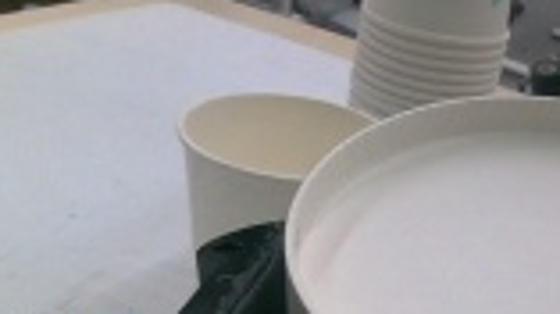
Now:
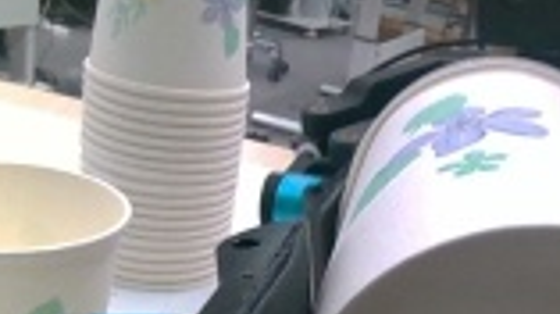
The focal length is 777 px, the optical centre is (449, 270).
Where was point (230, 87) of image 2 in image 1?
[491, 35]
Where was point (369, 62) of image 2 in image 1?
out of view
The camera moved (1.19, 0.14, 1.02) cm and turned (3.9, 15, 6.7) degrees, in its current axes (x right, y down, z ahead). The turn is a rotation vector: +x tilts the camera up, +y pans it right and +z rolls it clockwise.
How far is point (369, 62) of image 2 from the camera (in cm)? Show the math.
In image 1: out of view, so can't triangulate
Depth ≈ 270.0 cm
